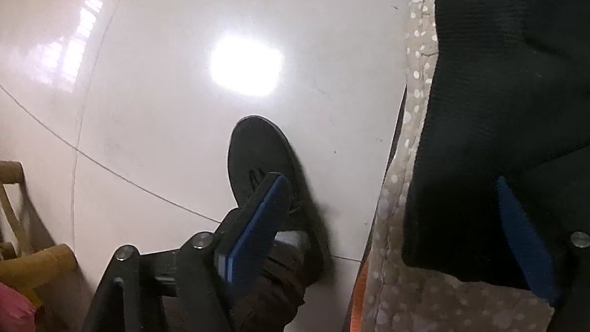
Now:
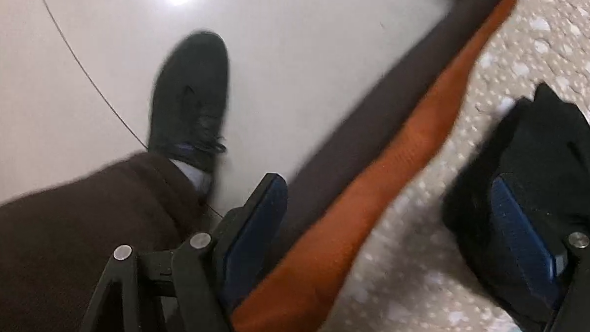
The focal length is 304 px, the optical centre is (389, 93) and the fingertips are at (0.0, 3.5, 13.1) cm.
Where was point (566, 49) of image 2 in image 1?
out of view
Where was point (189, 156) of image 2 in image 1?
[281, 225]
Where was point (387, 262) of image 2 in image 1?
[396, 275]
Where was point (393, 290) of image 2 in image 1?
[411, 305]
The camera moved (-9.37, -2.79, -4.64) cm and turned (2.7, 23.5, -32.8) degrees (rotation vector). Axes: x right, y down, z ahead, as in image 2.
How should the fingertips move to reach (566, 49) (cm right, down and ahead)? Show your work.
In image 1: out of view, so can't triangulate
Depth by eye ≈ 22.1 cm
Right of the camera ≈ 14.7 cm
Down from the camera ≈ -3.7 cm
From the fingertips = (right, down, depth) - fingertips = (14.7, -3.7, 22.1) - (0.0, 3.5, 13.1) = (14.7, -7.2, 9.0) cm
If I closed now, would that point be between the fingertips? no
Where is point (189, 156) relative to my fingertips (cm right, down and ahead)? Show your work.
In image 1: (281, 225)
Lens distortion: noticeable, but triangulation still works here
With the camera's turn undone = (281, 225) rotated by (-2.7, -23.5, 32.8) degrees = (16, 138)
Disparity in x = 16 - 189 = -173 px
Pixels from centre = 16 - 389 = -373 px
Depth = (focal length · move right - pixels from centre · move ahead) / disparity = (304 · (-9.37) - (-373) · (-4.64)) / (-173) = (-2848.48 - 1730.72) / (-173) = -4579.2 / (-173) = 26.5 cm
Right of the camera ≈ -21.1 cm
Down from the camera ≈ 6.7 cm
From the fingertips = (right, down, depth) - fingertips = (-21.1, 6.7, 26.5) - (0.0, 3.5, 13.1) = (-21.1, 3.2, 13.4) cm
If I closed now, would that point be between the fingertips? no
